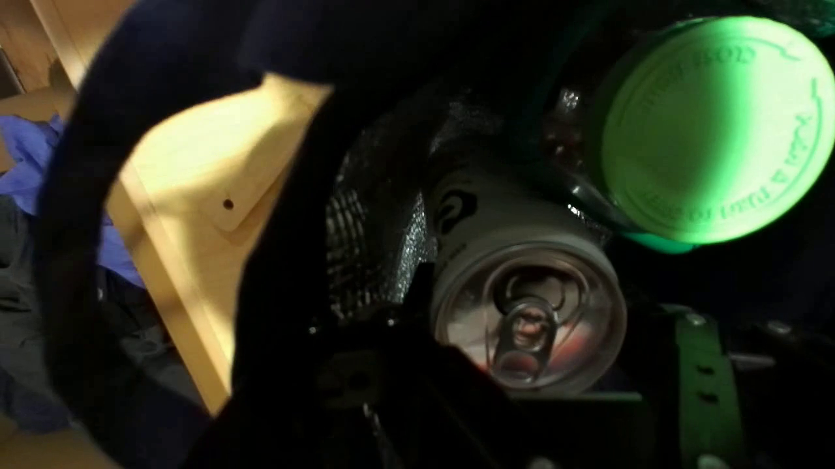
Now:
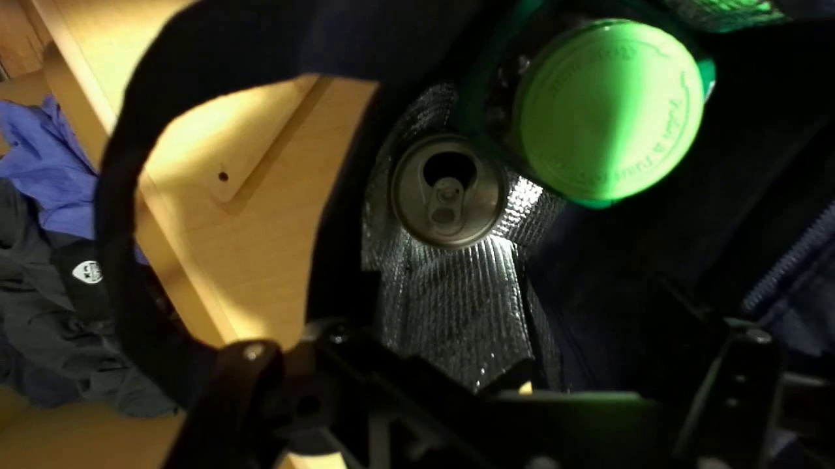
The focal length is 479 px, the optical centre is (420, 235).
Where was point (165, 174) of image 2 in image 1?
[168, 199]
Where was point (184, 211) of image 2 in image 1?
[186, 239]
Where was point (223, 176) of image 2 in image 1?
[228, 203]
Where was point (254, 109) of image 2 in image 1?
[265, 133]
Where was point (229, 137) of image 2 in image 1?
[237, 163]
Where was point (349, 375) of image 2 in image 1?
on the gripper
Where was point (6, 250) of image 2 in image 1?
[4, 269]
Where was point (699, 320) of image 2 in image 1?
on the gripper
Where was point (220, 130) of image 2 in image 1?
[227, 155]
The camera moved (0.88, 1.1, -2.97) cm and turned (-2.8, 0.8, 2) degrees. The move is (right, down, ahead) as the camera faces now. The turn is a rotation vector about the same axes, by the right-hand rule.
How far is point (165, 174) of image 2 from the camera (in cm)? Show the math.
In image 1: (168, 199)
Lens distortion: small
Without the rotation = (168, 199) rotated by (2.8, -0.8, -2) degrees = (157, 184)
Disparity in y = 184 - 174 = 10 px
Pixels from centre = 184 - 235 = -51 px
Depth = (focal length · move down - pixels from centre · move ahead) / disparity = (479 · 1.1 - (-51) · (-2.97)) / 10 = (526.9 - 151.47) / 10 = 375.43 / 10 = 37.5 cm
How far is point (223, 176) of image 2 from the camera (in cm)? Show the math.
In image 1: (228, 203)
Lens distortion: small
Without the rotation = (228, 203) rotated by (2.8, -0.8, -2) degrees = (218, 186)
Disparity in y = 186 - 176 = 10 px
Pixels from centre = 186 - 235 = -49 px
Depth = (focal length · move down - pixels from centre · move ahead) / disparity = (479 · 1.1 - (-49) · (-2.97)) / 10 = (526.9 - 145.53) / 10 = 381.37 / 10 = 38.1 cm
